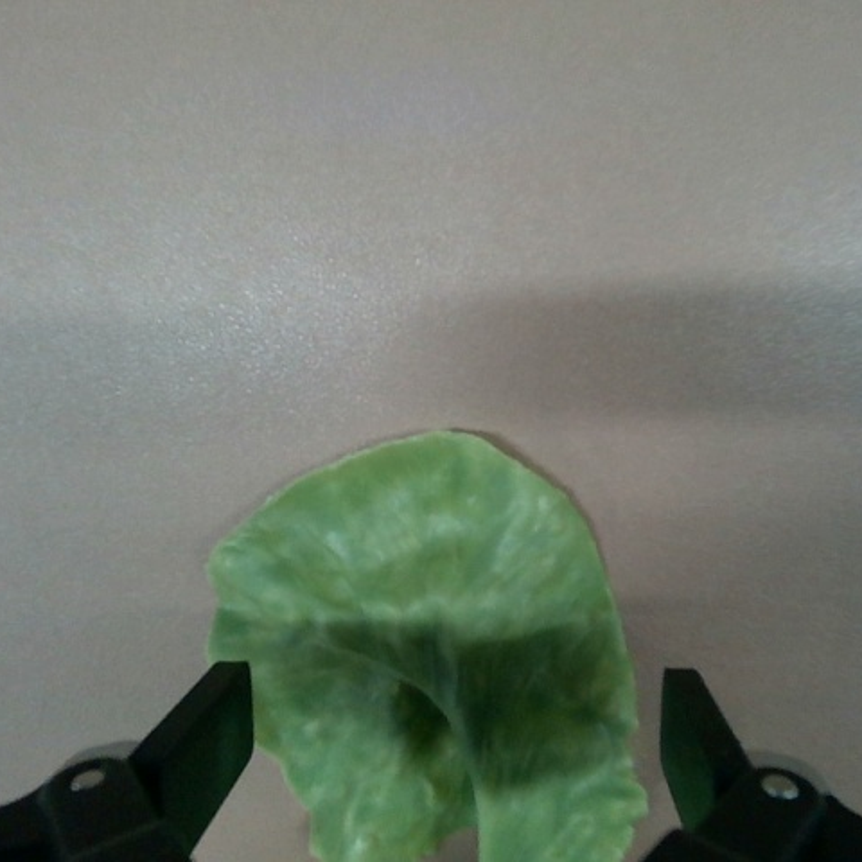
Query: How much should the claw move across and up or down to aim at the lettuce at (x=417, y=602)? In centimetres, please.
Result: Aiming the tool tip at the lettuce at (x=417, y=602) without moving forward requires 1.0cm to the left and 2.3cm up.
